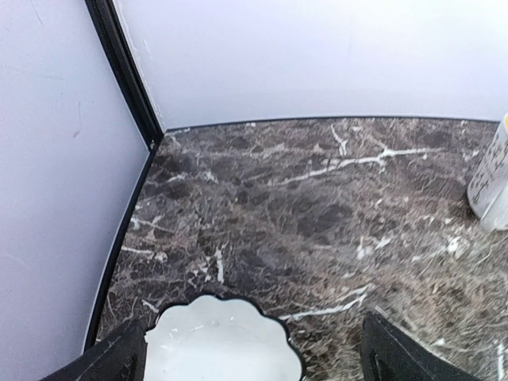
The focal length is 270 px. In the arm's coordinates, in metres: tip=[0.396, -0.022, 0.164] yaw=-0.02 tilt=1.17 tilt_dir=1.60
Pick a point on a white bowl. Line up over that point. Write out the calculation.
White bowl: pixel (210, 339)
Where the gripper would land: (271, 367)
Offset right in the picture ≈ -0.054 m
Offset up in the picture ≈ 0.028 m
Picture right, in the arm's axes = (cos(yaw), sin(yaw)) = (cos(-0.02), sin(-0.02)) = (1.000, -0.020)
Picture up, in the arm's axes = (-sin(yaw), cos(yaw)) = (0.020, 1.000)
Move = offset right × picture right + offset up × picture up = -0.054 × (1.000, -0.020) + 0.028 × (0.020, 1.000) = (-0.053, 0.029) m
Target = tip + move = (0.396, -0.022) + (-0.053, 0.029) = (0.343, 0.007) m
Distance to move = √((-0.053)² + 0.029²) = 0.060 m
Lined up to begin with (within 0.02 m)? 0.060 ≥ 0.02, so no
